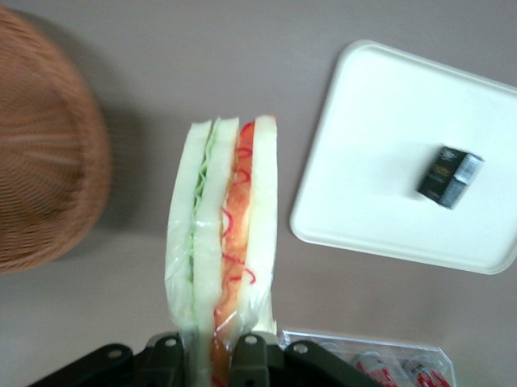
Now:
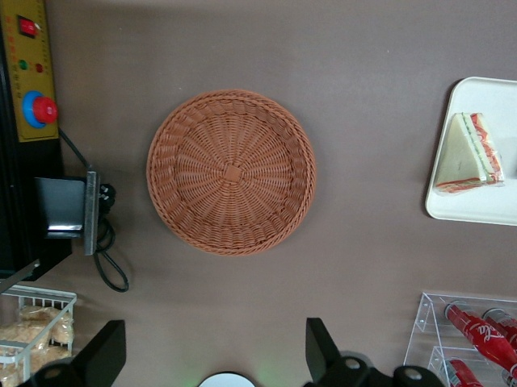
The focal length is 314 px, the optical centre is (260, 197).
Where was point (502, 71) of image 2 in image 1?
[412, 44]
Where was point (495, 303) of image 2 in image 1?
[369, 346]
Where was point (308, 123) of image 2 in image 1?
[114, 75]
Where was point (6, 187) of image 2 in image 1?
out of view
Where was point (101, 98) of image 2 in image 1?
out of view
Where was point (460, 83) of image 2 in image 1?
[353, 50]
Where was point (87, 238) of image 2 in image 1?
out of view
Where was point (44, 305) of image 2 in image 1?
out of view
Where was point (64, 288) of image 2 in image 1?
out of view
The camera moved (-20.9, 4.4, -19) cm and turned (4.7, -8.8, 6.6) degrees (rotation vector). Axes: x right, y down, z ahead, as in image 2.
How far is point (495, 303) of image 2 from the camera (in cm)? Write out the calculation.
In image 1: (369, 346)
Lens distortion: small
Corrected for the turn = (369, 346) rotated by (-4.7, 8.8, -6.6) degrees = (454, 373)
Shift in y = 373 − 303 = 70 px
Pixels from centre = 373 − 197 = 176 px
Depth = (focal length × move down − pixels from centre × move ahead) ÷ shift = (314 × 4.4 − 176 × (-19)) ÷ 70 = (1381.6 − (-3344)) ÷ 70 = 4725.6 ÷ 70 = 67.5 cm
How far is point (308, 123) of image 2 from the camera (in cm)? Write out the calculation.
In image 1: (114, 75)
Lens distortion: small
Corrected for the turn = (114, 75) rotated by (-4.7, 8.8, -6.6) degrees = (162, 123)
Shift in x = 162 − 308 = -146 px
Pixels from centre = 162 − 260 = -98 px
Depth = (focal length × move right − pixels from centre × move ahead) ÷ shift = (314 × (-20.9) − (-98) × (-19)) ÷ (-146) = (-6562.6 − 1862) ÷ (-146) = -8424.6 ÷ (-146) = 57.7 cm
